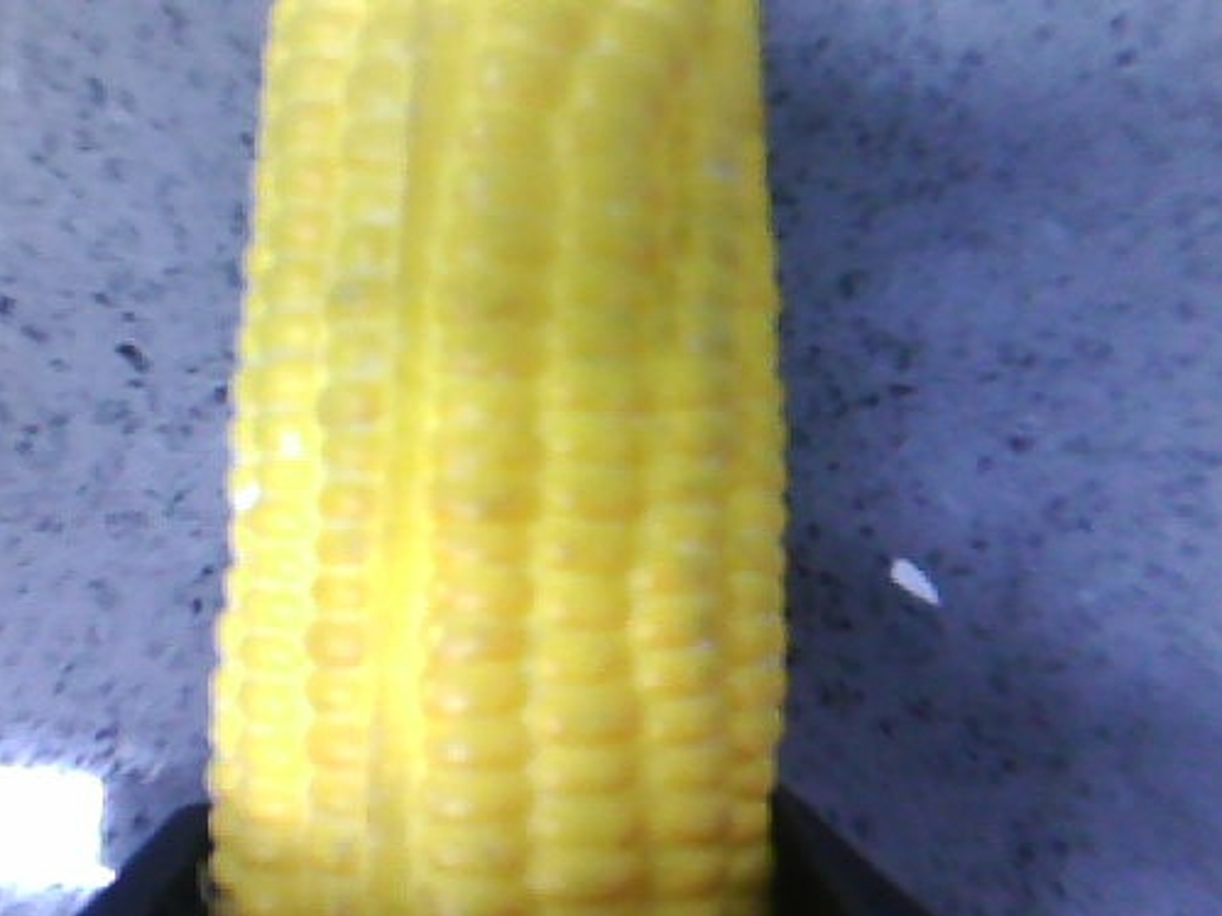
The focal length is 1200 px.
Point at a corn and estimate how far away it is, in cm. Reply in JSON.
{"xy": [498, 691], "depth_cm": 8.5}
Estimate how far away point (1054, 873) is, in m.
0.163
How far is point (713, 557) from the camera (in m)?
0.092
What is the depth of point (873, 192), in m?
0.162
